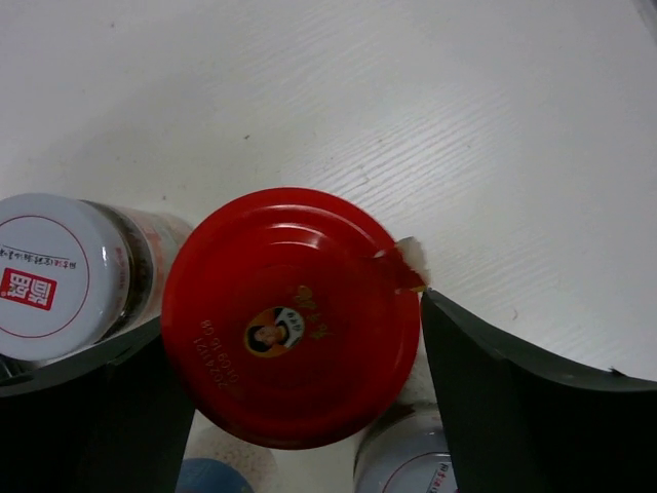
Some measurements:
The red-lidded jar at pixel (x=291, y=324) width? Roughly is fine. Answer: 6 centimeters
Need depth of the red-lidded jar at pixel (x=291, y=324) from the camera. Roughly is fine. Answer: 10 centimeters
